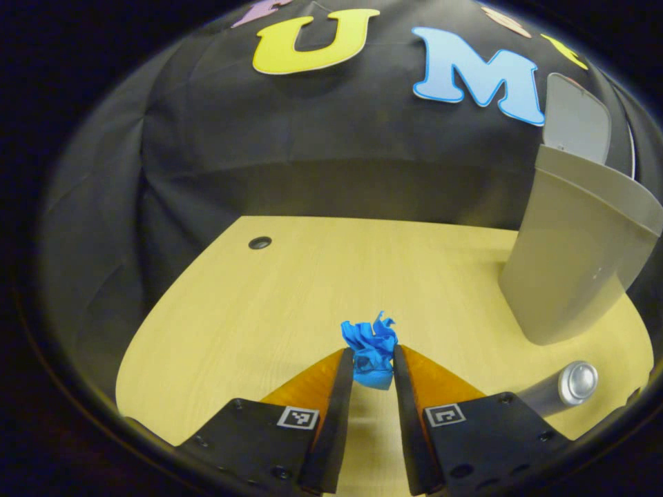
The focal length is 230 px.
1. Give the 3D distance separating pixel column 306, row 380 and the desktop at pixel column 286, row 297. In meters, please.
Roughly 0.290 meters
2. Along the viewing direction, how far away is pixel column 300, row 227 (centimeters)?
Roughly 58.6 centimeters
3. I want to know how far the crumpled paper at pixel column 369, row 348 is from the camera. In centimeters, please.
Roughly 14.5 centimeters
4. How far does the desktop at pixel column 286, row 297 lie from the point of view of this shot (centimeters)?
Roughly 38.4 centimeters
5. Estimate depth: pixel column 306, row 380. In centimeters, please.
Roughly 10.1 centimeters
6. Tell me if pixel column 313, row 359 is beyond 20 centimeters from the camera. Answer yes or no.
Yes
